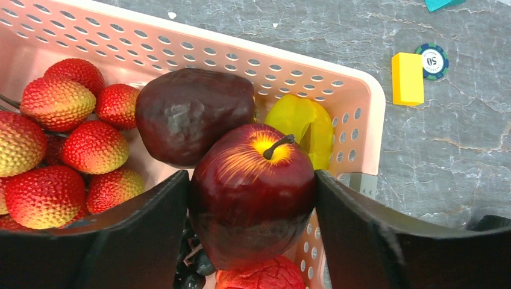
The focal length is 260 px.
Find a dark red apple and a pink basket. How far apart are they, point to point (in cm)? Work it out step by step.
Dark red apple: pixel (252, 198), depth ~ 11.8 cm
Pink basket: pixel (139, 45), depth ~ 17.9 cm
Gap across the image ~ 12.2 cm
Depth gap = 17.9 - 11.8 = 6.1 cm
Straight-line distance = sqrt(gap across the image**2 + depth gap**2) = sqrt(12.2**2 + 6.1**2) = 13.6 cm
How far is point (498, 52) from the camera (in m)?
0.288
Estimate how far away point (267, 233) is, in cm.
12.2
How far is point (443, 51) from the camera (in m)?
0.274
